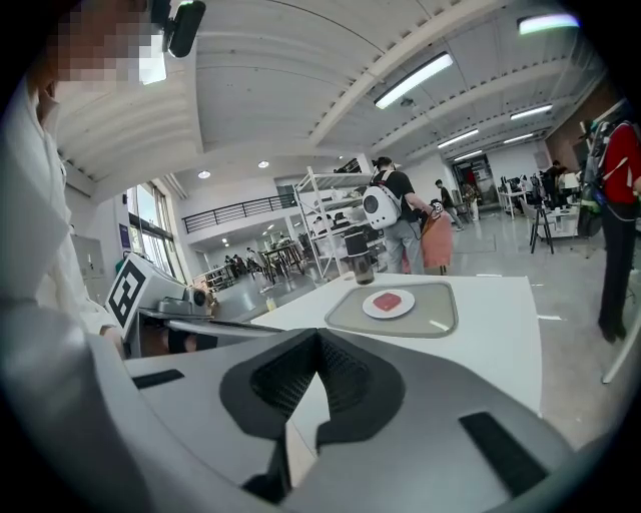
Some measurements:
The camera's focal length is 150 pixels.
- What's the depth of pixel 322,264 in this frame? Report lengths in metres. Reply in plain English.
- That's 2.73m.
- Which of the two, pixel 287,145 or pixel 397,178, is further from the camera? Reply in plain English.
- Pixel 287,145, I'd say.
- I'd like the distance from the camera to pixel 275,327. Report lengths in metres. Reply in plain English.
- The camera is 0.51m from pixel 275,327.
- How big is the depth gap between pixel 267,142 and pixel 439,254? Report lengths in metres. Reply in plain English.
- Roughly 0.78m farther from the camera.
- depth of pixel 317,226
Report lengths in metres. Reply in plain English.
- Estimated at 2.49m.
